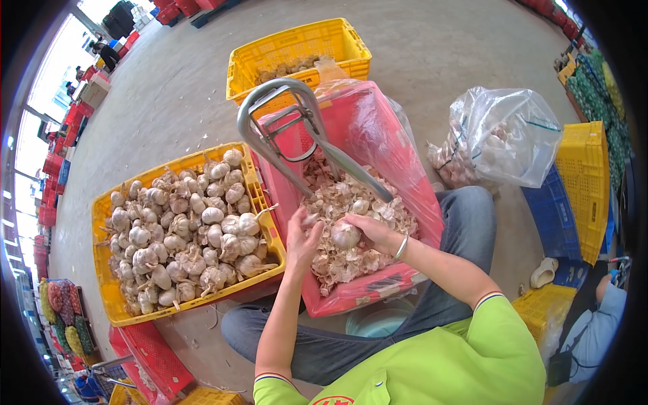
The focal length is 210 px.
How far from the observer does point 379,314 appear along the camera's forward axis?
0.566 m

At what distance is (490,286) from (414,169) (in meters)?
0.360

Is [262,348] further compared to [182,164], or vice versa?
[182,164]

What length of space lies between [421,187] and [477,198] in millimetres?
195

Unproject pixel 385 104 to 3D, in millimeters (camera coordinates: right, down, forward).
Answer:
(196, -310, 566)

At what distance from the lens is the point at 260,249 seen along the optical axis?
1.686 ft

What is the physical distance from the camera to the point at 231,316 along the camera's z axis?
1.232 ft

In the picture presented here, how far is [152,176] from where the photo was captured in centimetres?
43.6

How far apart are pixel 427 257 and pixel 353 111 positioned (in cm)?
50.0

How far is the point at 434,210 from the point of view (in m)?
0.489

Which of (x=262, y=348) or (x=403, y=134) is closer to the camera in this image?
(x=262, y=348)

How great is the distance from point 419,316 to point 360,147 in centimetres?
52.9

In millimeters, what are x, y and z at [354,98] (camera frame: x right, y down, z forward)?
(107, -352, 614)

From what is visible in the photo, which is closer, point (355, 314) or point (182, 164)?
point (182, 164)

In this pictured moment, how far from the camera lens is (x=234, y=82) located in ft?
2.388

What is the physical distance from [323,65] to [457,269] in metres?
0.660

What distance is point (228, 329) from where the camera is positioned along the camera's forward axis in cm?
35.4

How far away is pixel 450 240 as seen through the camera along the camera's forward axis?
0.365m

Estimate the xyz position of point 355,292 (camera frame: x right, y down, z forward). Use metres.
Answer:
(0.085, 0.221, 0.489)

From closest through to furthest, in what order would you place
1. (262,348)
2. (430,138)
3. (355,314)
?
1. (262,348)
2. (355,314)
3. (430,138)

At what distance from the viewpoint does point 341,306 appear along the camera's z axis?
482 millimetres

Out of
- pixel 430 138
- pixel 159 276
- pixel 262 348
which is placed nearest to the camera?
pixel 262 348

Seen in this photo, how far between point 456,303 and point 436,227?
22.6cm
